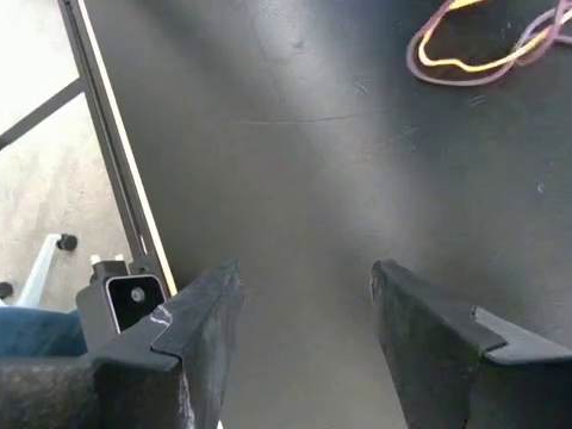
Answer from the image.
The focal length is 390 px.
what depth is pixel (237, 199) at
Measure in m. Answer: 0.249 m.
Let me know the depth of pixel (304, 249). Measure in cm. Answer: Looks like 22.9 cm.
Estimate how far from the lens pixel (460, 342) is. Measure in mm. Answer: It's about 65 mm away.
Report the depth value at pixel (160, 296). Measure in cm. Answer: It's 24.8 cm away.
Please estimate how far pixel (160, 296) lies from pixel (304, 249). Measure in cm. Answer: They're about 9.9 cm apart.
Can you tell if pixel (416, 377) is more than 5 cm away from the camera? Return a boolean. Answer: true
